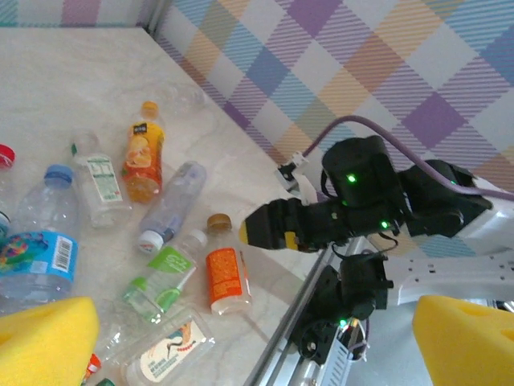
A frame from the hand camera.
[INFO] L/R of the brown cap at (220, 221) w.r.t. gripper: Left.
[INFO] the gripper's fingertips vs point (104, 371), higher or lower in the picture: Higher.
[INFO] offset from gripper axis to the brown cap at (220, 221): 52 mm left, 194 mm down.
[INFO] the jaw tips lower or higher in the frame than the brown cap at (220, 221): Lower.
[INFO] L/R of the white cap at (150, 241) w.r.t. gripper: Left.
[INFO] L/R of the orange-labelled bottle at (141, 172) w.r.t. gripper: Left.
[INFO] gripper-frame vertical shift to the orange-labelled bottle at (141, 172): 100 mm down.
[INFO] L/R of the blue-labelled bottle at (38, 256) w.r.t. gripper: Left.
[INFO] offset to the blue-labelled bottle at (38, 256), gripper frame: 214 mm left, 121 mm down, 185 mm forward.
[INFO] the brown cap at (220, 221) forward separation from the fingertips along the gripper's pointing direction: 375 mm.
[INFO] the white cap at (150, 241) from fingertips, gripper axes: 137 mm left, 171 mm down, 286 mm forward.
